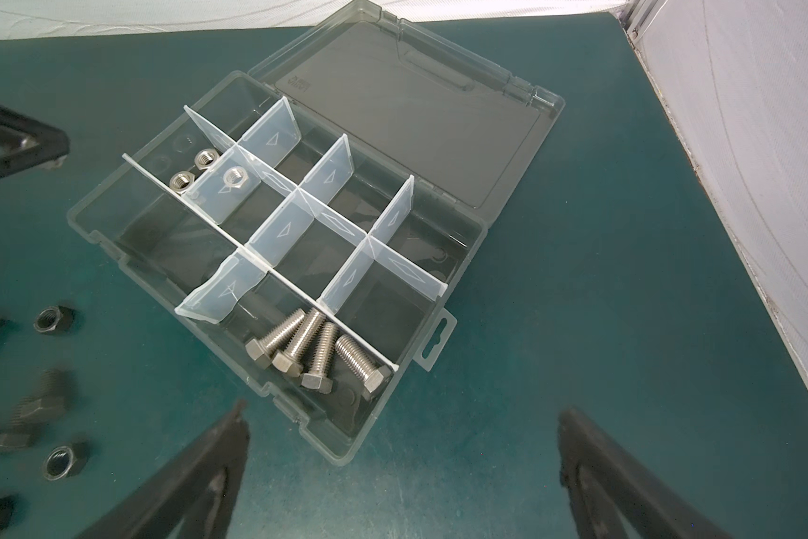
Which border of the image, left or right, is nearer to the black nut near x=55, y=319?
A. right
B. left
B
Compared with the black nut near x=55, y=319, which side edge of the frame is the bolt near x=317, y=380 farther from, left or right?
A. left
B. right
A
